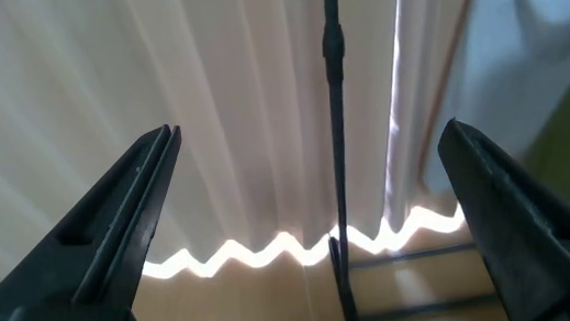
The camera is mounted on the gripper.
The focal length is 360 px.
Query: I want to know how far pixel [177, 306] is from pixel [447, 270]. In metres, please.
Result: 0.861 m
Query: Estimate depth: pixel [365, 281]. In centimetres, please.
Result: 112.9 cm
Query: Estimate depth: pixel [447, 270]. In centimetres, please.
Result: 111.5 cm
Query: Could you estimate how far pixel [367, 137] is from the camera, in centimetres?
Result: 92.1 cm
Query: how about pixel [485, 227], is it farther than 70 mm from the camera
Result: Yes
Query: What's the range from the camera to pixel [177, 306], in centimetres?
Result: 118.3 cm
